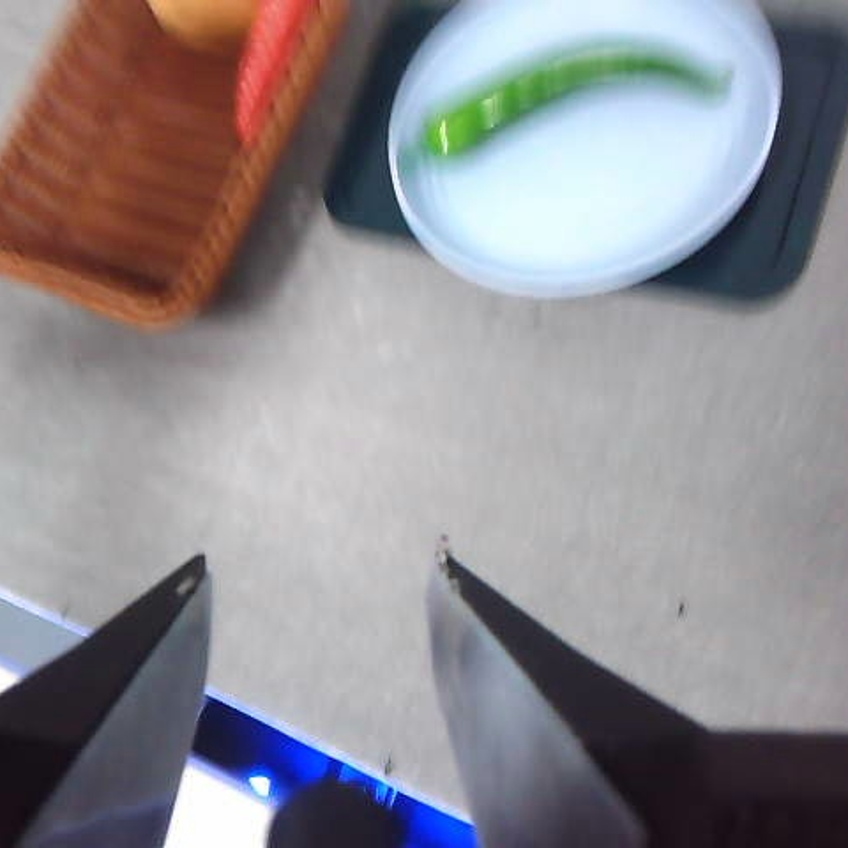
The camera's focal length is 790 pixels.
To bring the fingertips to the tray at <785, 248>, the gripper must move 233 mm right, 8 mm up and 302 mm forward.
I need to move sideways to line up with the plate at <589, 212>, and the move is 147 mm right.
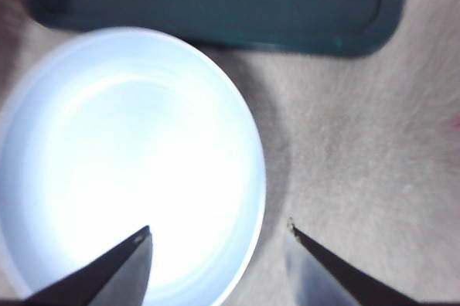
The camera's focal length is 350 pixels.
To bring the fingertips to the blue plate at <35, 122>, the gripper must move 142 mm left, 7 mm up and 160 mm forward.
